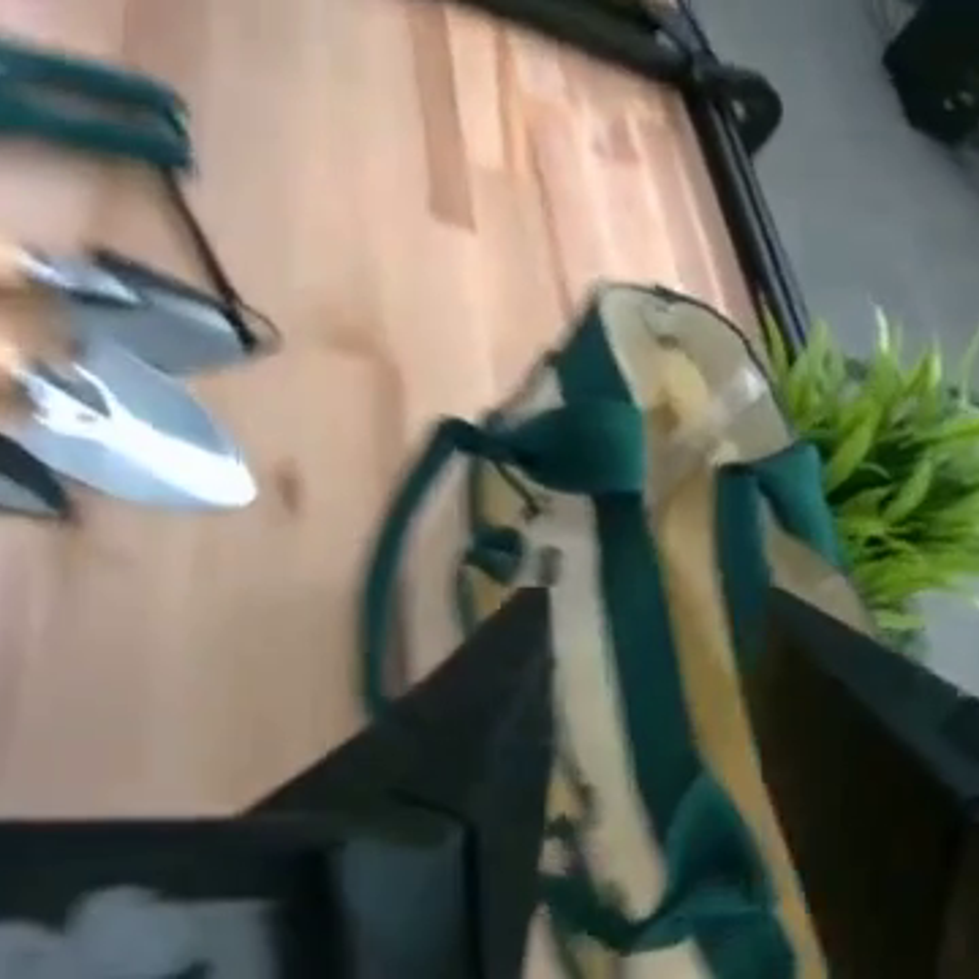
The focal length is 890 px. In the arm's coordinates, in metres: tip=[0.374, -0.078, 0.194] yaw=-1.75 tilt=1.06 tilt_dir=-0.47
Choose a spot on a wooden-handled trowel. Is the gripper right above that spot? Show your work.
Wooden-handled trowel: pixel (126, 433)
Spot straight below the gripper: (303, 914)
Offset right in the picture ≈ -0.088 m
Offset up in the picture ≈ 0.139 m
Picture right, in the arm's axes = (cos(yaw), sin(yaw)) = (cos(-1.75), sin(-1.75)) = (-0.178, -0.984)
Picture up, in the arm's axes = (-sin(yaw), cos(yaw)) = (0.984, -0.178)
Move = offset right × picture right + offset up × picture up = -0.088 × (-0.178, -0.984) + 0.139 × (0.984, -0.178) = (0.152, 0.062) m
Goal = tip + move = (0.374, -0.078) + (0.152, 0.062) = (0.526, -0.016) m
Length of the move = √(0.152² + 0.062²) = 0.164 m
Lined up (within 0.02 m)? 0.164 ≥ 0.02, so no
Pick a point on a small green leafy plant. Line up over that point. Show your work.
Small green leafy plant: pixel (923, 485)
Spot straight below the gripper: (303, 914)
Offset right in the picture ≈ 0.149 m
Offset up in the picture ≈ 0.119 m
Picture right, in the arm's axes = (cos(yaw), sin(yaw)) = (cos(-1.75), sin(-1.75)) = (-0.178, -0.984)
Picture up, in the arm's axes = (-sin(yaw), cos(yaw)) = (0.984, -0.178)
Move = offset right × picture right + offset up × picture up = 0.149 × (-0.178, -0.984) + 0.119 × (0.984, -0.178) = (0.091, -0.168) m
Goal = tip + move = (0.374, -0.078) + (0.091, -0.168) = (0.465, -0.246) m
Length of the move = √(0.091² + (-0.168)²) = 0.191 m
Lined up already (within 0.02 m)? 0.191 ≥ 0.02, so no
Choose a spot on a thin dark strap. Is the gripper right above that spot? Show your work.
Thin dark strap: pixel (265, 338)
Spot straight below the gripper: (303, 914)
Offset right in the picture ≈ -0.055 m
Offset up in the picture ≈ 0.207 m
Picture right, in the arm's axes = (cos(yaw), sin(yaw)) = (cos(-1.75), sin(-1.75)) = (-0.178, -0.984)
Picture up, in the arm's axes = (-sin(yaw), cos(yaw)) = (0.984, -0.178)
Move = offset right × picture right + offset up × picture up = -0.055 × (-0.178, -0.984) + 0.207 × (0.984, -0.178) = (0.213, 0.017) m
Goal = tip + move = (0.374, -0.078) + (0.213, 0.017) = (0.587, -0.061) m
Length of the move = √(0.213² + 0.017²) = 0.214 m
Lined up (within 0.02 m)? 0.214 ≥ 0.02, so no
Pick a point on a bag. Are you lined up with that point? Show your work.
Bag: pixel (645, 507)
Spot straight below the gripper: (303, 914)
Offset right in the picture ≈ 0.036 m
Offset up in the picture ≈ 0.067 m
Picture right, in the arm's axes = (cos(yaw), sin(yaw)) = (cos(-1.75), sin(-1.75)) = (-0.178, -0.984)
Picture up, in the arm's axes = (-sin(yaw), cos(yaw)) = (0.984, -0.178)
Move = offset right × picture right + offset up × picture up = 0.036 × (-0.178, -0.984) + 0.067 × (0.984, -0.178) = (0.060, -0.047) m
Goal = tip + move = (0.374, -0.078) + (0.060, -0.047) = (0.434, -0.125) m
Length of the move = √(0.060² + (-0.047)²) = 0.076 m
Lined up (within 0.02 m)? 0.076 ≥ 0.02, so no
